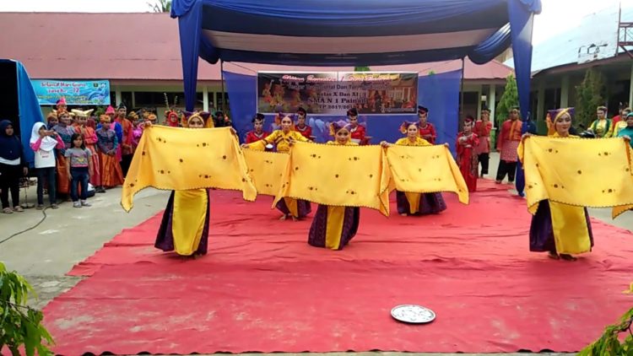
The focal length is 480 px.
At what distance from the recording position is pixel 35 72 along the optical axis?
14406mm

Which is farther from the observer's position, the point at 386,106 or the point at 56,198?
the point at 386,106

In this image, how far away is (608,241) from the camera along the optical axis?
4.80 metres

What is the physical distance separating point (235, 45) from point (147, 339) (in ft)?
22.2

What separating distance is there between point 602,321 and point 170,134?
11.3ft

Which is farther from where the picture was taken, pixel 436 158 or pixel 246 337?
pixel 436 158

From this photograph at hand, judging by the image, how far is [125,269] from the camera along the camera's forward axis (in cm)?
390

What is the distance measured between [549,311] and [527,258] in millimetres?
1218

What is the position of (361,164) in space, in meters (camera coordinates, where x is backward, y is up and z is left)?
(-4.52, 0.12, -0.43)

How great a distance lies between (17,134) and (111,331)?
18.1 ft

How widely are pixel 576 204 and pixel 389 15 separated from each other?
3454mm

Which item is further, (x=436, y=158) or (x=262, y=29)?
(x=262, y=29)

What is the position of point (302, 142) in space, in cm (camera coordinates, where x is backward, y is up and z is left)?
(-470, 34, 14)

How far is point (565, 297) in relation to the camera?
10.8ft

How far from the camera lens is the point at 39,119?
714 cm

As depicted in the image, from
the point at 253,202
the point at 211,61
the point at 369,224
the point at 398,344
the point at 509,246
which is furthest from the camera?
the point at 211,61

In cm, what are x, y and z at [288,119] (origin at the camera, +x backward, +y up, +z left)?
(-614, 75, 36)

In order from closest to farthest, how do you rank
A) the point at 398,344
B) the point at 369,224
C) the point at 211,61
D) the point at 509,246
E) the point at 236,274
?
the point at 398,344, the point at 236,274, the point at 509,246, the point at 369,224, the point at 211,61

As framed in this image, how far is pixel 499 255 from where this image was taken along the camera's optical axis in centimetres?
432

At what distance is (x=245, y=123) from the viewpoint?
31.2 ft

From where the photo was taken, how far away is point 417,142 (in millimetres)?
6105

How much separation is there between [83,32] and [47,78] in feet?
9.68

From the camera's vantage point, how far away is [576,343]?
264 cm
